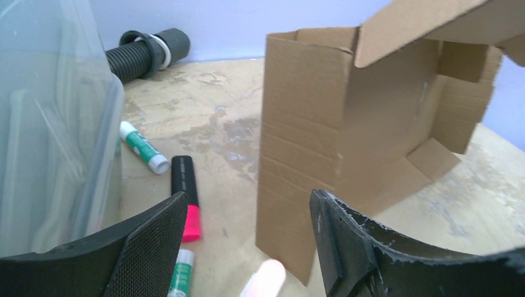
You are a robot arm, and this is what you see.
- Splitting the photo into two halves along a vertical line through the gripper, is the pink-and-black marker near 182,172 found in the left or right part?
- Left
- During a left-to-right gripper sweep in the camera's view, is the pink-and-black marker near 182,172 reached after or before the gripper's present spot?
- Before
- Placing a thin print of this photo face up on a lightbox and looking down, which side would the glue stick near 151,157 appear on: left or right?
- Left
